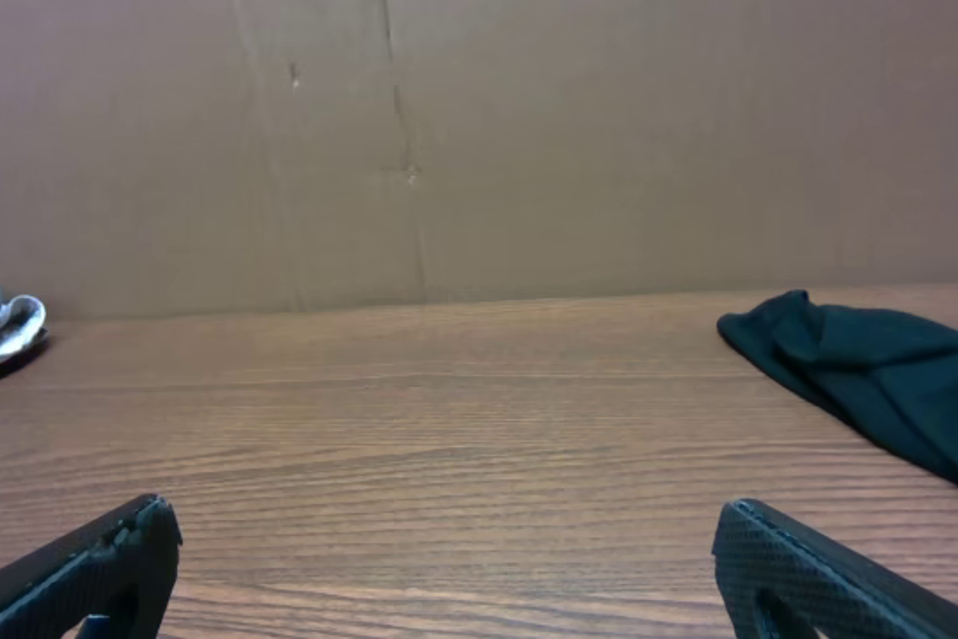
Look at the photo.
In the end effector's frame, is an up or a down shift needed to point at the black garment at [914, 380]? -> down
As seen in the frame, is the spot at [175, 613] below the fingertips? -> yes
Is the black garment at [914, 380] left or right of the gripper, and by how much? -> 30 cm to the right
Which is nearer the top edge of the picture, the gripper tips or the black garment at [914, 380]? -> the black garment at [914, 380]
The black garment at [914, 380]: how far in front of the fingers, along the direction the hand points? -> 25 cm
